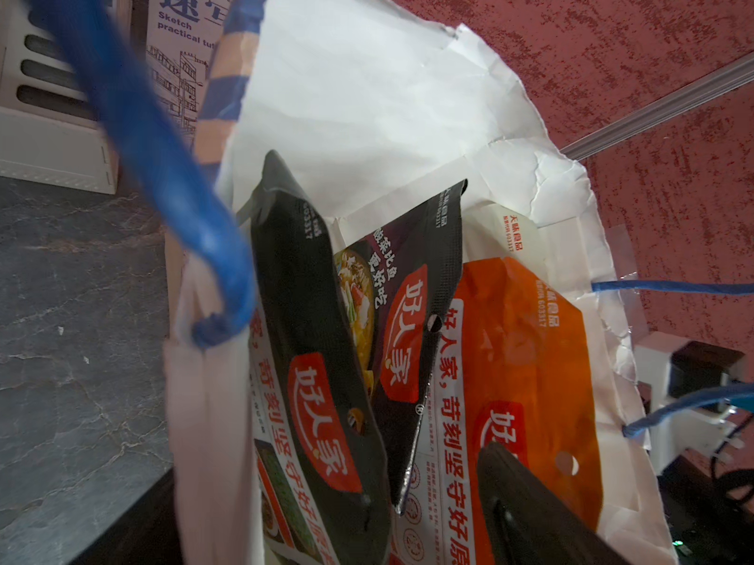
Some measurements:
1. How far in the gripper's pointing direction does the black-red packet at (401, 267) lie beyond the fingertips?
123 millimetres
2. In which direction and by how much should the end effector translate sideways to align with the black-red packet at (401, 267)?
right 35 millimetres
